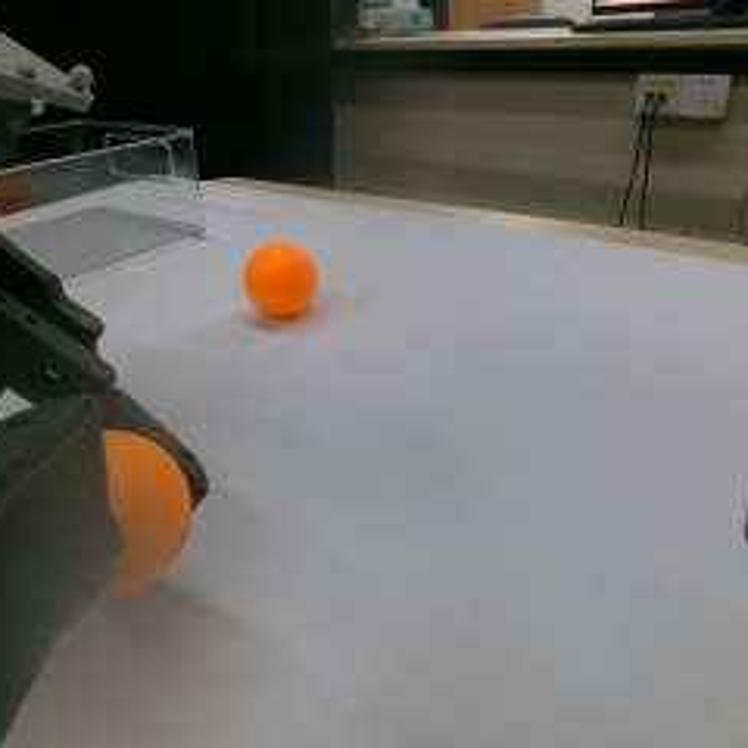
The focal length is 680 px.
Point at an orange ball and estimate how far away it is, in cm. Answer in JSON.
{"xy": [282, 269], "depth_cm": 35.3}
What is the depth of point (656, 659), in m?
0.170
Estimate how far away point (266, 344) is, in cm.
34.6
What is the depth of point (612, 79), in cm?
143.4
